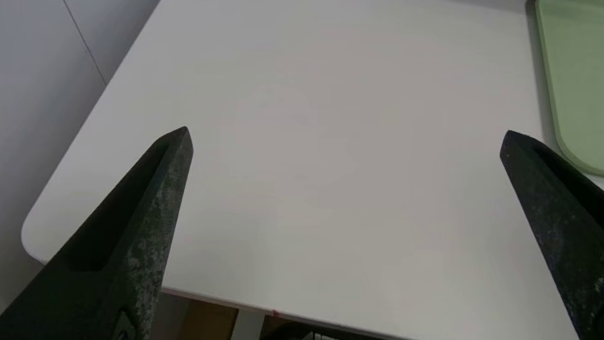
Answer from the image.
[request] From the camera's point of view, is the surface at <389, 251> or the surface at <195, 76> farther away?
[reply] Probably the surface at <195, 76>.
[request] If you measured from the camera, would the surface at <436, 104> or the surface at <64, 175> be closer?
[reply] The closer one is the surface at <64, 175>.
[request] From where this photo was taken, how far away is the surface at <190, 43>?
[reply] 428 millimetres.
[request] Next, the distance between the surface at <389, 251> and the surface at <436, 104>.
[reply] 162 millimetres
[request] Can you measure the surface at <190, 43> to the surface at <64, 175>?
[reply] approx 176 millimetres
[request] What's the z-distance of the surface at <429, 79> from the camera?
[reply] It's roughly 418 millimetres from the lens.
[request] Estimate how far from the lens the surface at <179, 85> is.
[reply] Approximately 398 millimetres.
